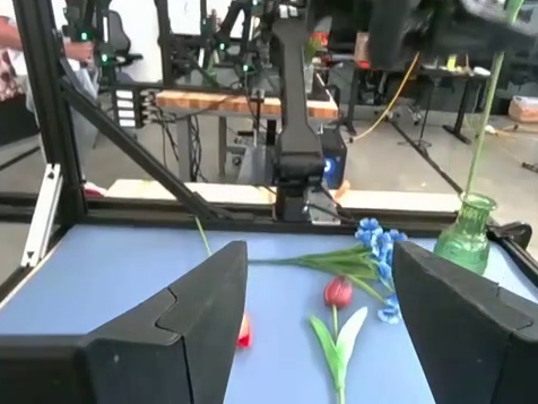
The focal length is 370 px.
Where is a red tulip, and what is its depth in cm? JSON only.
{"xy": [337, 291], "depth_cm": 46.2}
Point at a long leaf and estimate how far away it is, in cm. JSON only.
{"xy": [320, 328], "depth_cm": 42.5}
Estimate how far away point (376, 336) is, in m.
0.434
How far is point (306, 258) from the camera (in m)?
0.551
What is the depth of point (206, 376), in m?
0.068
